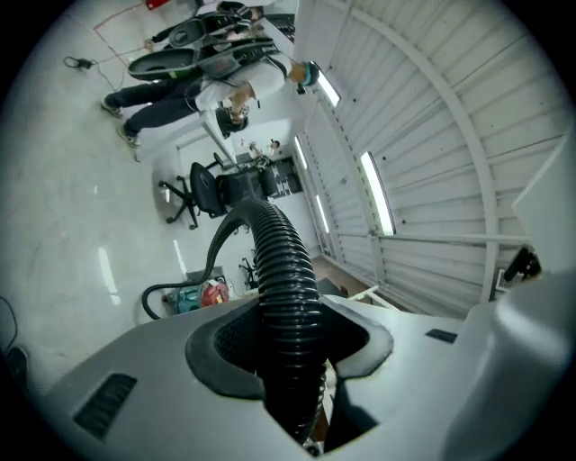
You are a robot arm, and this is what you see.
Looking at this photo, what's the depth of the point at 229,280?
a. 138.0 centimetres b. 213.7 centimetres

b

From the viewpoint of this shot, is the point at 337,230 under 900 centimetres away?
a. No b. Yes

b

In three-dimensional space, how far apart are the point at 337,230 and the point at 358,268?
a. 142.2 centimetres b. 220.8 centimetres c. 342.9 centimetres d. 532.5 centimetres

a

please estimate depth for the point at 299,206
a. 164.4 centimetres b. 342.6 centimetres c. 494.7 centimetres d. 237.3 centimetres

c

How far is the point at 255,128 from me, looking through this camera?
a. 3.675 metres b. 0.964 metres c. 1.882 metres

a

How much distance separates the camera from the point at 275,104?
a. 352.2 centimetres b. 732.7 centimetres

a

